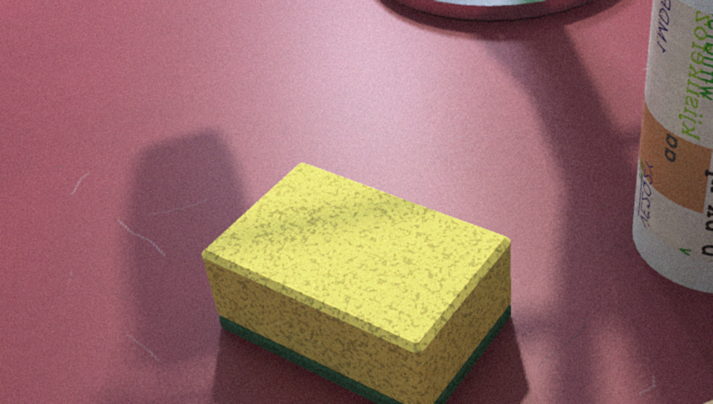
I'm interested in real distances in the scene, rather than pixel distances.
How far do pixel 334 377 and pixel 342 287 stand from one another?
0.116 ft

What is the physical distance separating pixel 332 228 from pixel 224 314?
5.1cm

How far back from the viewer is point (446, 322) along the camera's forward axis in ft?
1.038

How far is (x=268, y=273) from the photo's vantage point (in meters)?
0.338

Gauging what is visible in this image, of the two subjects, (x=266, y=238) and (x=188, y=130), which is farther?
(x=188, y=130)

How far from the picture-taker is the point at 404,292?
32.5 cm

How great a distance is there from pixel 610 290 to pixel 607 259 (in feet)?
0.053

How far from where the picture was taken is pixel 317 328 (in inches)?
13.11

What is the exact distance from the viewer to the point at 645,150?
1.161ft

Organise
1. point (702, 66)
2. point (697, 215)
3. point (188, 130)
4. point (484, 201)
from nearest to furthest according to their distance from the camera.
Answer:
point (702, 66)
point (697, 215)
point (484, 201)
point (188, 130)

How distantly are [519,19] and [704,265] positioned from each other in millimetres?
196

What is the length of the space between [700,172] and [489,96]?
148 mm

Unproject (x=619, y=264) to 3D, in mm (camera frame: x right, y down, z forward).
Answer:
(96, 23, 377)

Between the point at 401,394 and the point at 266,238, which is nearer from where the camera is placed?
the point at 401,394

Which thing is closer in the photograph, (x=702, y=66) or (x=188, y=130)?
(x=702, y=66)

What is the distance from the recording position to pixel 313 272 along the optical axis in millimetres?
336

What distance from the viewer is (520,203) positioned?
409mm

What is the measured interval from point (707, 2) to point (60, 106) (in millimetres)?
315

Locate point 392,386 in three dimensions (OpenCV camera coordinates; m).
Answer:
(0.011, 0.058, 0.327)

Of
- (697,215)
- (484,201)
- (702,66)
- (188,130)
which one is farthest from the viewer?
(188,130)

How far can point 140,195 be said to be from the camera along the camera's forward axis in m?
0.438

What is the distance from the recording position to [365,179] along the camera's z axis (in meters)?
0.430

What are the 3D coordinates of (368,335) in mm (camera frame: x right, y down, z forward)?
(4, 41, 317)
